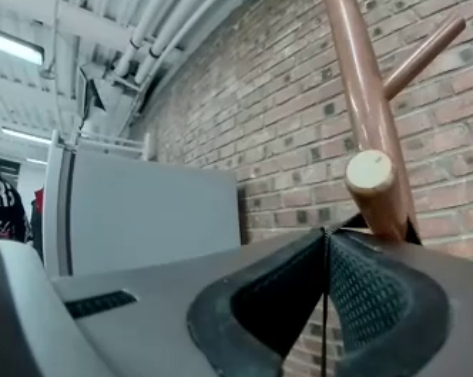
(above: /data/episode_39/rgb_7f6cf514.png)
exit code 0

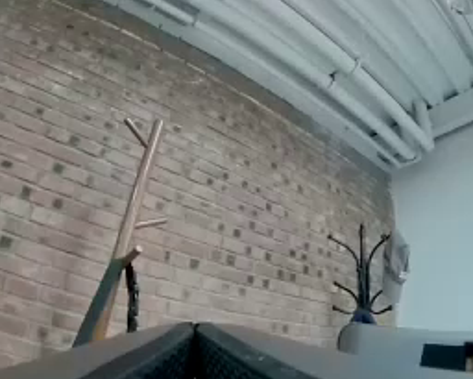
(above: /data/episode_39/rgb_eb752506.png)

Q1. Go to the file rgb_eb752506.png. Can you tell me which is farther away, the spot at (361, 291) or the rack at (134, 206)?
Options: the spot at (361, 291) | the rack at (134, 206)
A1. the spot at (361, 291)

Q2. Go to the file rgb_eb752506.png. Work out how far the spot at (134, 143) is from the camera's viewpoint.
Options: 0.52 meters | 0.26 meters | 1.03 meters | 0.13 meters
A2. 1.03 meters

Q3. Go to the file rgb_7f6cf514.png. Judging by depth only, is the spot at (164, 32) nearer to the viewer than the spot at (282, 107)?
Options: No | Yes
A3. No

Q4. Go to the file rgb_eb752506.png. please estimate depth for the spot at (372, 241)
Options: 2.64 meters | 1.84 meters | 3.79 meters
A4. 1.84 meters

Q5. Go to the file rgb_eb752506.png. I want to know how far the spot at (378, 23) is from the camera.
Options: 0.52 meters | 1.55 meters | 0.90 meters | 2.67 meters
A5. 1.55 meters

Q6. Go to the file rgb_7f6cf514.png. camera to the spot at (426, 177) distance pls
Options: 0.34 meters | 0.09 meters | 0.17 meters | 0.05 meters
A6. 0.34 meters

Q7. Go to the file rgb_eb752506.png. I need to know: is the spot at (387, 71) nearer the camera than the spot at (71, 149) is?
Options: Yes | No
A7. No

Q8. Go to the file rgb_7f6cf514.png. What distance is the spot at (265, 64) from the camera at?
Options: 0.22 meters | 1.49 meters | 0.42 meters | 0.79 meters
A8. 0.79 meters

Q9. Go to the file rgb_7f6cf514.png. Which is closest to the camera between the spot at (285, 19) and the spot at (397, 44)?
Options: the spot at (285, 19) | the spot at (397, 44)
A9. the spot at (397, 44)

